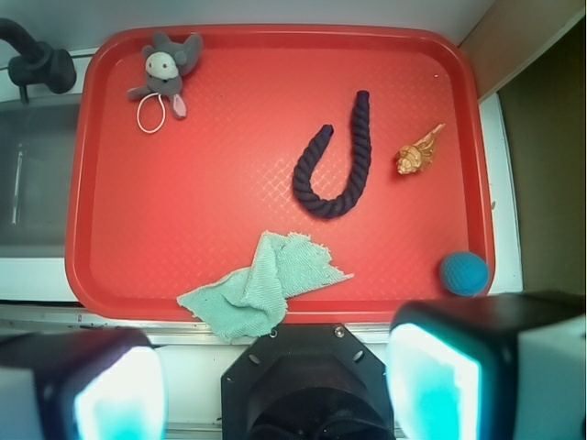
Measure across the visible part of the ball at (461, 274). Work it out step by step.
Real span ≈ 4.3 cm
Edge pixels: (440, 274), (489, 274)
Span in the image = 489 − 440 = 49 px
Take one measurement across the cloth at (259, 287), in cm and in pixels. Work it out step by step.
Real span ≈ 13.1 cm
Edge pixels: (206, 323), (321, 246)
Span in the image = √((321 − 206)² + (323 − 246)²) = 138 px
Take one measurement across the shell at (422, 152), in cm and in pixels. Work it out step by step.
Real span ≈ 2.4 cm
Edge pixels: (416, 141), (429, 162)
Span in the image = √((429 − 416)² + (162 − 141)²) = 25 px
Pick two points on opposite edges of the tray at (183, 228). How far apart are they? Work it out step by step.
Real span ≈ 41.9 cm
Edge pixels: (72, 174), (485, 174)
Span in the image = 485 − 72 = 413 px
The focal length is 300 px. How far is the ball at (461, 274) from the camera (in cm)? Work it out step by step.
Distance from the camera = focal length × real span / span in the image = 300 × 4.3 / 49 = 26.3 cm
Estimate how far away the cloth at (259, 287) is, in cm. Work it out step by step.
Distance from the camera = focal length × real span / span in the image = 300 × 13.1 / 138 = 28.5 cm
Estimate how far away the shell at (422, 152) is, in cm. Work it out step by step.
Distance from the camera = focal length × real span / span in the image = 300 × 2.4 / 25 = 28.8 cm
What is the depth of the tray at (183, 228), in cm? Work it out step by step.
Distance from the camera = focal length × real span / span in the image = 300 × 41.9 / 413 = 30.4 cm
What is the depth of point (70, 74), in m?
0.313
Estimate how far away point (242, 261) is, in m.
0.301
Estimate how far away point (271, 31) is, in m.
0.317
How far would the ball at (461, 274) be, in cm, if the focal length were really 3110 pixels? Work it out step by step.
Distance from the camera = focal length × real span / span in the image = 3110 × 4.3 / 49 = 272.9 cm
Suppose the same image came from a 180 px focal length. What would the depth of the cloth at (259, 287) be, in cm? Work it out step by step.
Distance from the camera = focal length × real span / span in the image = 180 × 13.1 / 138 = 17.1 cm
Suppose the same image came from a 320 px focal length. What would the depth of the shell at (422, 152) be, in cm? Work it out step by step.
Distance from the camera = focal length × real span / span in the image = 320 × 2.4 / 25 = 30.7 cm
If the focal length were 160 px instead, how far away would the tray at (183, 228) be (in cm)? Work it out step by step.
Distance from the camera = focal length × real span / span in the image = 160 × 41.9 / 413 = 16.2 cm
